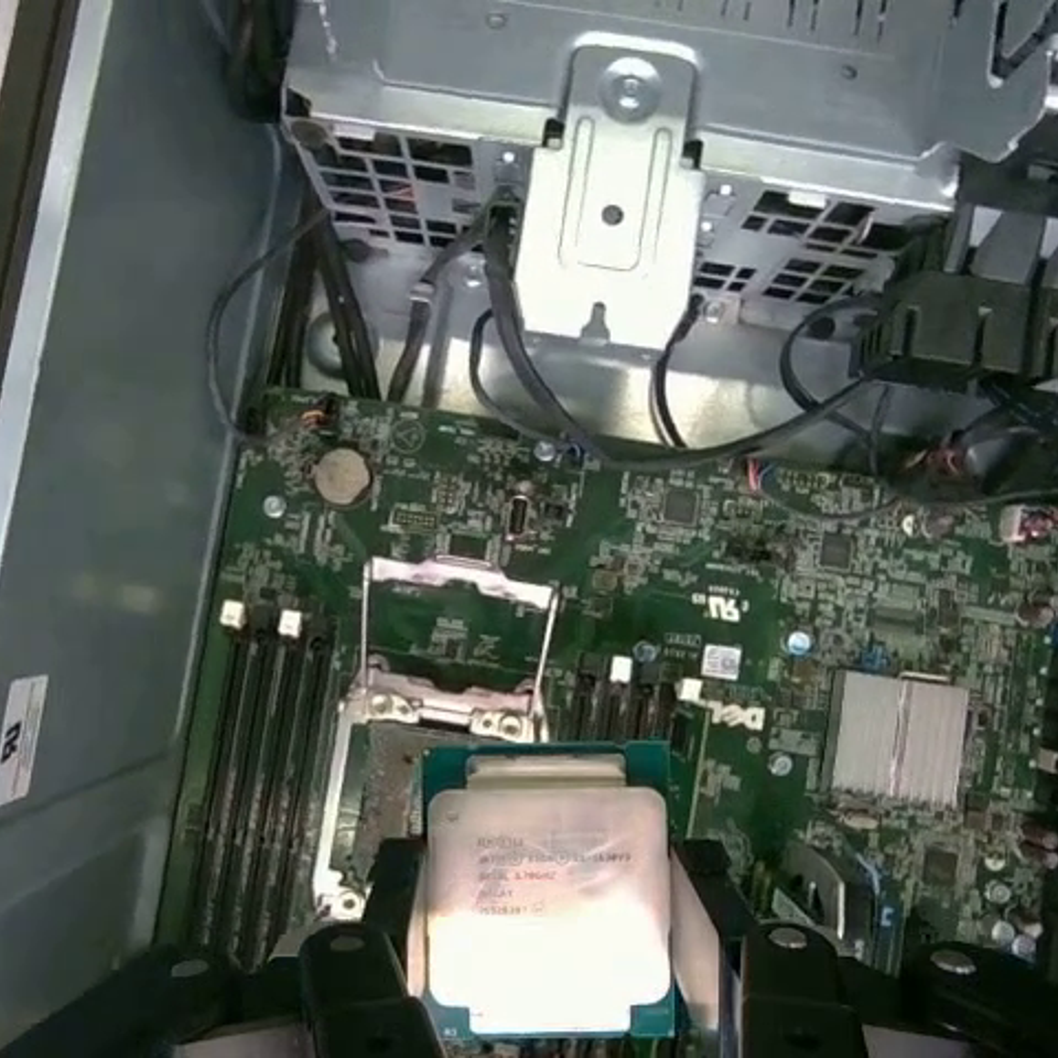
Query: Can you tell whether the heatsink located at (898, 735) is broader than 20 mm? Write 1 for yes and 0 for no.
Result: 1
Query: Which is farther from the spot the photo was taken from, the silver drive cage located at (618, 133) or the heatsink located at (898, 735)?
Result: heatsink
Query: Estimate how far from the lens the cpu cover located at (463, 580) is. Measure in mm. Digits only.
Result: 317
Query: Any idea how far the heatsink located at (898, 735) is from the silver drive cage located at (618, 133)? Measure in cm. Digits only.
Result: 21.8
